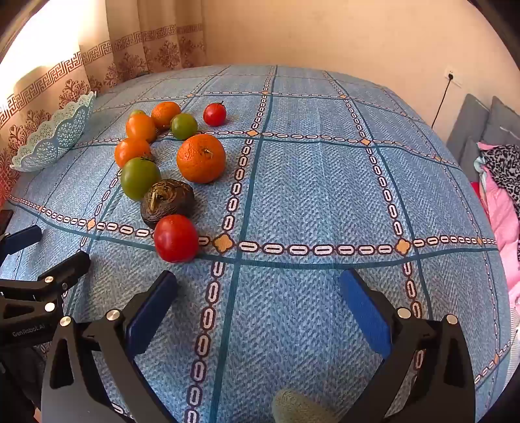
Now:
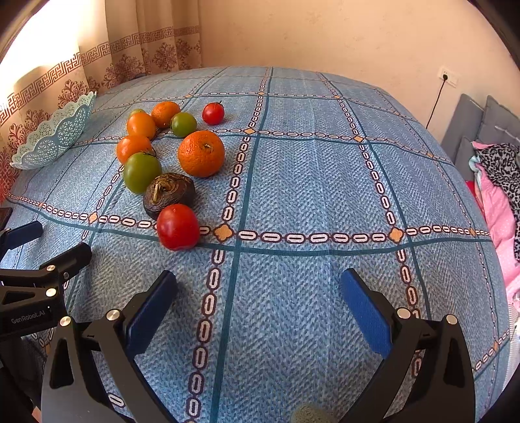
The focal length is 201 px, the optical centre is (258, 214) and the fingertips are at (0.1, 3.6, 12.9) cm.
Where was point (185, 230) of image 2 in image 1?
[183, 242]
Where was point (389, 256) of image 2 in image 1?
[395, 270]
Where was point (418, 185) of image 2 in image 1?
[427, 192]
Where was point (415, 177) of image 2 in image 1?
[424, 183]
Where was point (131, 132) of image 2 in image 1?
[130, 134]
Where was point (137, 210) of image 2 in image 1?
[135, 217]
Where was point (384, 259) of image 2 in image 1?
[390, 272]
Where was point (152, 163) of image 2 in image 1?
[149, 169]
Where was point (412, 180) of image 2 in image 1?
[420, 186]
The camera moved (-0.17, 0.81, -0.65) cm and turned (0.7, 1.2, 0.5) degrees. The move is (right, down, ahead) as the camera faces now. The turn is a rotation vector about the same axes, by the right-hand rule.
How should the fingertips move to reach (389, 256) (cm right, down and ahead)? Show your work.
In image 1: (395, 270)
Lens distortion: too large to triangulate
Depth by eye ≈ 11.6 cm
Right of the camera ≈ 9.2 cm
Down from the camera ≈ 2.9 cm
Offset = (right, down, depth) − fingertips = (9.2, 2.9, 11.6) − (0.1, 3.6, 12.9) = (9.1, -0.7, -1.3) cm
If I closed now, would that point be between the fingertips? no
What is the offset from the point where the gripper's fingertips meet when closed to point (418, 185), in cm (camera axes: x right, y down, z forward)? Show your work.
In image 1: (427, 192)
Lens distortion: too large to triangulate
Depth by eye ≈ 15.4 cm
Right of the camera ≈ 16.3 cm
Down from the camera ≈ -3.0 cm
Offset = (right, down, depth) − fingertips = (16.3, -3.0, 15.4) − (0.1, 3.6, 12.9) = (16.2, -6.6, 2.5) cm
If I closed now, would that point be between the fingertips? no
